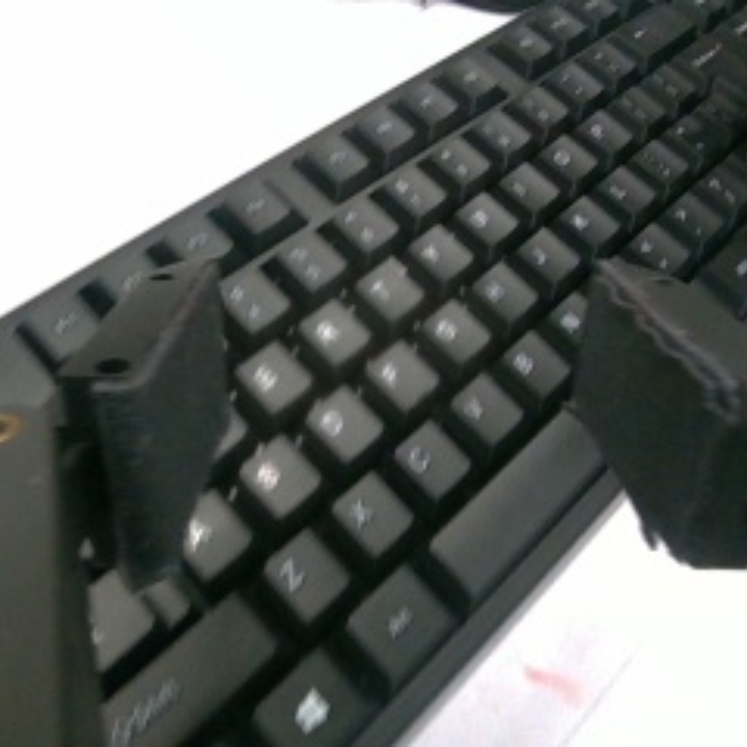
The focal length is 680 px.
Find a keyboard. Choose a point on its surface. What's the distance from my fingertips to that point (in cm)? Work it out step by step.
Where the fingertips would meet: at (388, 344), depth ≈ 10.8 cm
Keyboard: at (599, 138), depth ≈ 20.5 cm
Forward = object depth - fingertip depth = 20.5 - 10.8 = 9.7 cm
Right of the fingertips ≈ 6.9 cm
Down from the fingertips ≈ -6.7 cm
Distance = √(forward² + right² + down²) = √(9.7² + 6.9² + (-6.7)²) = 13.7 cm
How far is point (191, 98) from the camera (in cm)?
22.4
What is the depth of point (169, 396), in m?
0.086
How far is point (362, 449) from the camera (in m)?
0.150
